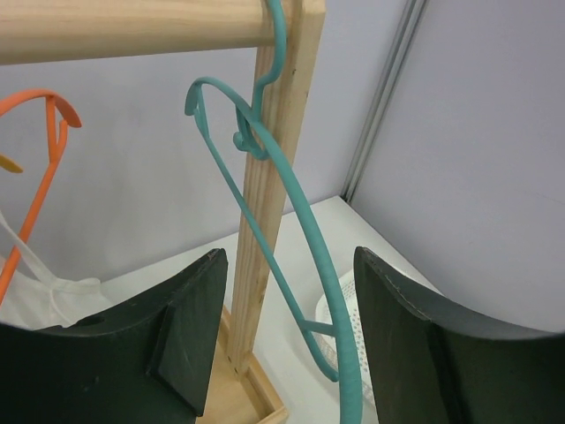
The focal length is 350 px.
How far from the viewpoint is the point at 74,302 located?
0.272 meters

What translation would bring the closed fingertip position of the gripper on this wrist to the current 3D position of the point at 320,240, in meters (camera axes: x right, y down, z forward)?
(0.018, -0.003, 0.052)

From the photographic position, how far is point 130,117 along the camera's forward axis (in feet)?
1.685

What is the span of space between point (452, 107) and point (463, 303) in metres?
0.449

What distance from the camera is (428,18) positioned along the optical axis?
682mm

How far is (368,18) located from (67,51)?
641mm

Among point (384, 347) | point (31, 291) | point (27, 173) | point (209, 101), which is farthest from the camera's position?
point (209, 101)

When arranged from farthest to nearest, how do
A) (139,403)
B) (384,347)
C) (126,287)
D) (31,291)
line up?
(126,287) > (31,291) > (384,347) > (139,403)

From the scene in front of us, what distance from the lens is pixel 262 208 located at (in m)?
0.312

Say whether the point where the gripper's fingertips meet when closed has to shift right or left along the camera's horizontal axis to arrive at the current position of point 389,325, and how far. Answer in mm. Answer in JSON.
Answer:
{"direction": "right", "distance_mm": 28}

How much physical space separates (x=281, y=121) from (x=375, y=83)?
24.66 inches

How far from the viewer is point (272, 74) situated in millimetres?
215

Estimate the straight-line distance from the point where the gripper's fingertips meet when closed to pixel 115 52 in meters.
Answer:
0.126

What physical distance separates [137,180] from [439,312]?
59.6cm

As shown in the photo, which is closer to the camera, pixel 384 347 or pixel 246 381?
pixel 384 347

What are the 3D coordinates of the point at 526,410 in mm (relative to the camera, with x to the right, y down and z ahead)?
(32, 26, 46)

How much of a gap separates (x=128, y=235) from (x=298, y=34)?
574mm

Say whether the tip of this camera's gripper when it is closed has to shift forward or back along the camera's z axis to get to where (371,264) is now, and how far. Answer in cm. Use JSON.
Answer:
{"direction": "back", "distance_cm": 2.9}

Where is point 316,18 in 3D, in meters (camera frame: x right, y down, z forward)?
(0.017, -0.113, 0.200)

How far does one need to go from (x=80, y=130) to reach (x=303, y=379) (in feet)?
1.761

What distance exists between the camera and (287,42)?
21.2 centimetres

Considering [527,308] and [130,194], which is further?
[527,308]

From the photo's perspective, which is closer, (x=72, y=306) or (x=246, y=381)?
(x=72, y=306)

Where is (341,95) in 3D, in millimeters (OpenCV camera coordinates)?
(118, -255, 752)

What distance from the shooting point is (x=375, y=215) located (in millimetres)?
968

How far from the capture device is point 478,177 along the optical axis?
2.282 feet

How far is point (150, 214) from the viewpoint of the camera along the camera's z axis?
0.656m
